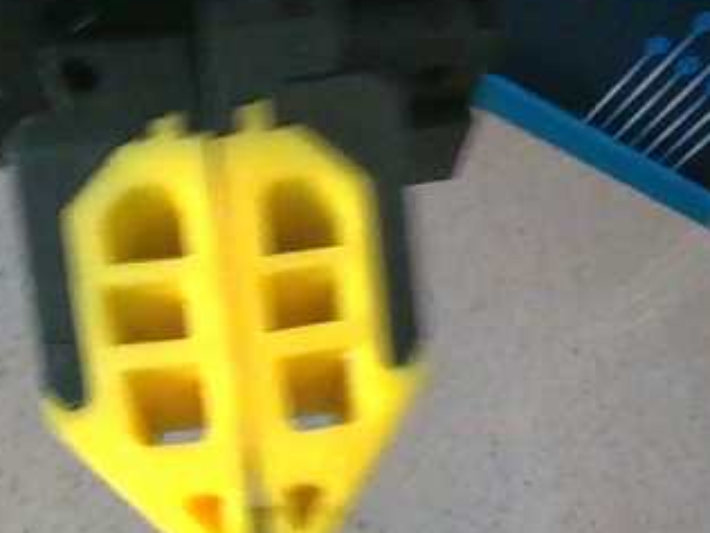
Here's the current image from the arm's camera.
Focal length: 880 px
Operator: Distance of the spot at pixel [580, 10] from the lens?
A: 0.743 m B: 0.387 m
Robot: A
Operator: Work out how far the spot at pixel [104, 239] is from the camera's viewpoint.
A: 0.037 m B: 0.199 m C: 0.113 m D: 0.065 m
Robot: C
Operator: Estimate the distance that separates the spot at pixel [580, 10] and the spot at pixel [661, 93].
A: 0.061 m B: 0.121 m C: 0.031 m
Robot: B
